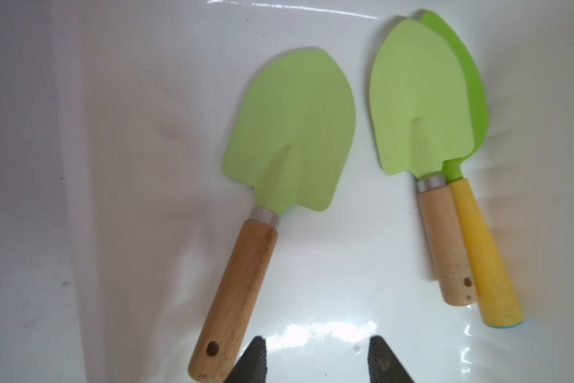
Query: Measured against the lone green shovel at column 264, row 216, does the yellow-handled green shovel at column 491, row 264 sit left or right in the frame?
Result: right
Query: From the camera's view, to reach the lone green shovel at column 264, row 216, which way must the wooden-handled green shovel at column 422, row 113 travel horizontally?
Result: left
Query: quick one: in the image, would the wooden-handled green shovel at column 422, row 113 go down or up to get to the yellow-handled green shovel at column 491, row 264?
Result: down
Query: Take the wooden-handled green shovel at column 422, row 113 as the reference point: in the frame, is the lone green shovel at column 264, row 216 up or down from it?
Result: down
